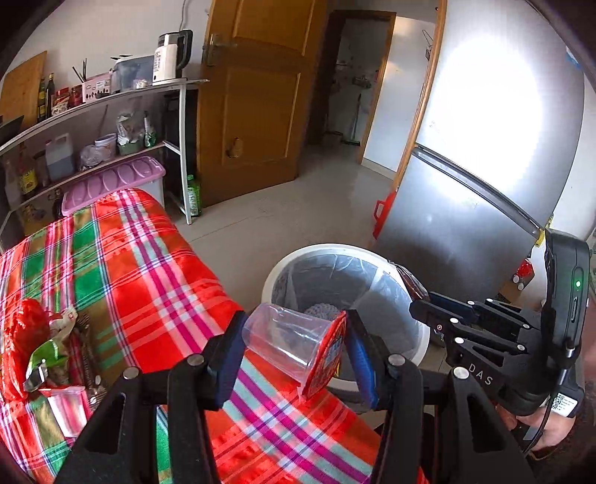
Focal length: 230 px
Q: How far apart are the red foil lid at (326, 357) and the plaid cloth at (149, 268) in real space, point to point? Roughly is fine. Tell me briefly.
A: 218 mm
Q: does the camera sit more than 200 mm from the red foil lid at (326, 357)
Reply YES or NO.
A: NO
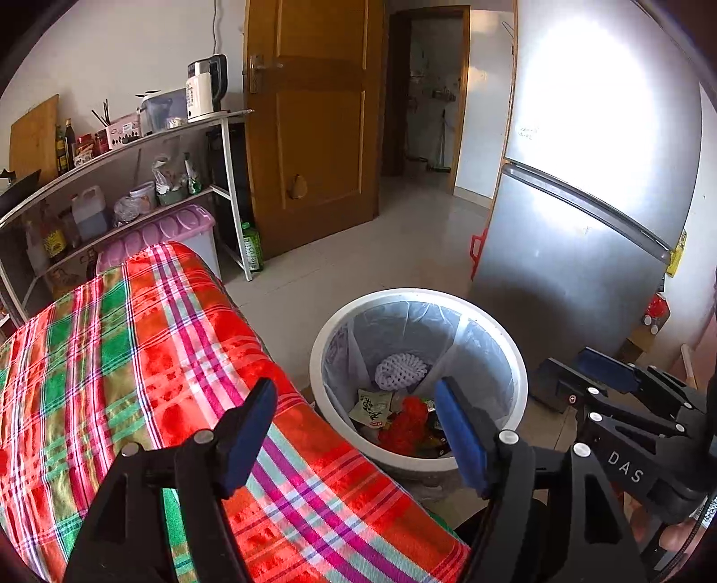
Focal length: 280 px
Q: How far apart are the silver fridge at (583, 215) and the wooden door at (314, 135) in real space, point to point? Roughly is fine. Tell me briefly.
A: 1119 mm
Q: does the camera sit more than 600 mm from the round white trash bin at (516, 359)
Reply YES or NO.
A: NO
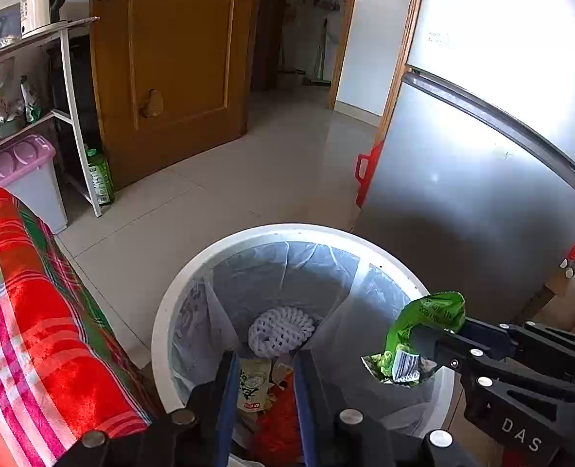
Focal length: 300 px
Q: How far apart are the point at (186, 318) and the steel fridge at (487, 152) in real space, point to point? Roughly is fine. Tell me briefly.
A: 563 mm
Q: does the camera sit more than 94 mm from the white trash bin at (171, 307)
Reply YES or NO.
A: YES
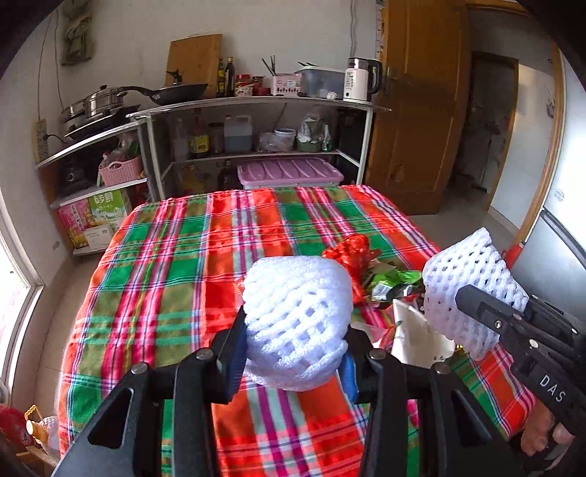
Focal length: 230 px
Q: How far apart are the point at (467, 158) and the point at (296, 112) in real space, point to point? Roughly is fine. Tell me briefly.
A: 2676 mm
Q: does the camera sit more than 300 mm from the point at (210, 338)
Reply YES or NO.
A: NO
